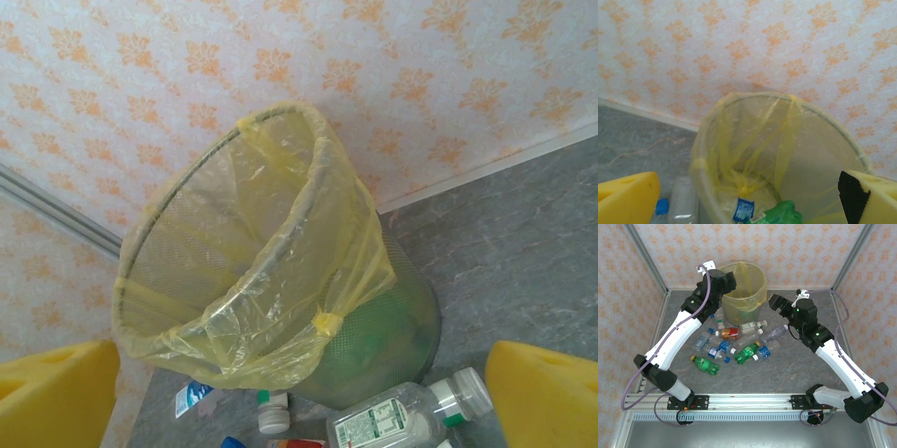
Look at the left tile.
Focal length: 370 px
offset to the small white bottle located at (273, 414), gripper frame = Left: 0.038 m; down: 0.354 m; forward: 0.242 m
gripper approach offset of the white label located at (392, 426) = 0.154 m
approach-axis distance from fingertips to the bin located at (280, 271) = 0.127 m
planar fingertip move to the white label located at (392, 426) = Right: 0.085 m; down: 0.252 m
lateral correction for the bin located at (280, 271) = Left
